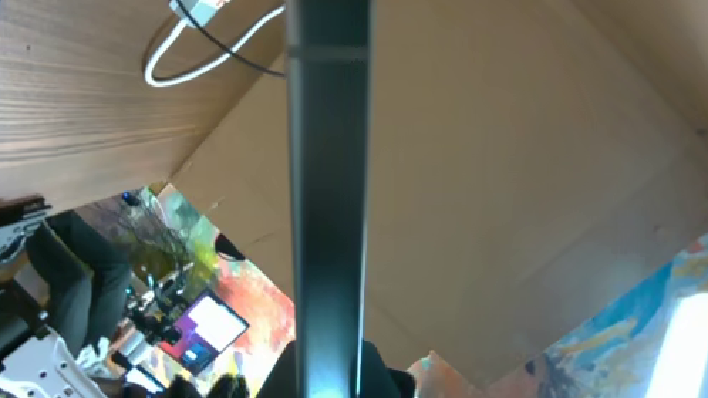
What's the depth of point (279, 49) in this frame?
A) 85.0cm
B) 50.6cm
C) 30.1cm
D) 17.9cm
Answer: A
What's the depth of point (700, 293) in this frame?
A) 61.7cm
B) 130.4cm
C) 275.5cm
Answer: C
What's the depth of point (607, 44) in this frame?
A) 160.6cm
B) 78.3cm
Answer: B
What's the depth of point (262, 357) in this frame?
A) 165.9cm
B) 98.6cm
C) 279.1cm
Answer: C
What's the depth of point (546, 232) in this frame?
A) 407.5cm
B) 146.0cm
C) 243.9cm
D) 87.4cm
Answer: D
What's the depth of point (612, 49) in this frame?
A) 78.5cm
B) 40.5cm
C) 152.0cm
Answer: A
depth from camera for point (175, 300)
A) 1563.4cm
B) 445.2cm
C) 834.3cm
D) 237.6cm
Answer: D
Estimate the true distance between point (175, 300) and point (612, 49).
A) 158.4cm
B) 317.2cm
C) 224.2cm
Answer: C
